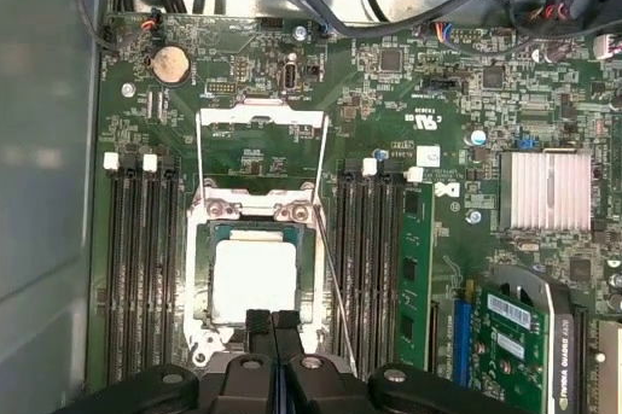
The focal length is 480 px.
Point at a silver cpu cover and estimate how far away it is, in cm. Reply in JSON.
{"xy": [251, 209], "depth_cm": 25.8}
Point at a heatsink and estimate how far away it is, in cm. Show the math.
Pixel: (545, 191)
Endpoints: (500, 189), (591, 191)
Size in the image = √((591 - 500)² + (191 - 189)²) = 91 px
True size ≈ 4.7 cm
Distance from the camera = focal length × true size / size in the image = 480 × 4.7 / 91 = 24.8 cm
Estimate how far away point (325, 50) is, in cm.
26.9
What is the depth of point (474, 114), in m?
0.268
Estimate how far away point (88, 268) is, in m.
0.264
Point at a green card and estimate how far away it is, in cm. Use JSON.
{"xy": [521, 333], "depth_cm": 20.9}
